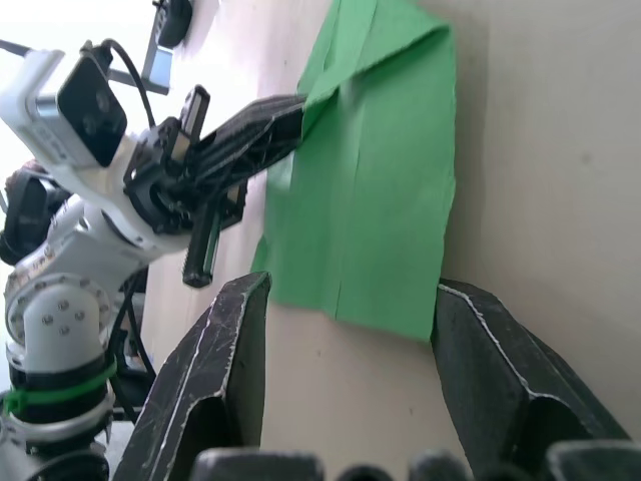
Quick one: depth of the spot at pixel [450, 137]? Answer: 0.099 m
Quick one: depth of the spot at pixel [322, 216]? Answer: 0.156 m
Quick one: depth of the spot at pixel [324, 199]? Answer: 0.158 m
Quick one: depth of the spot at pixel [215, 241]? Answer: 0.200 m
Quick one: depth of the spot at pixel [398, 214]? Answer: 0.107 m
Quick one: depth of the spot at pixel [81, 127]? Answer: 0.163 m
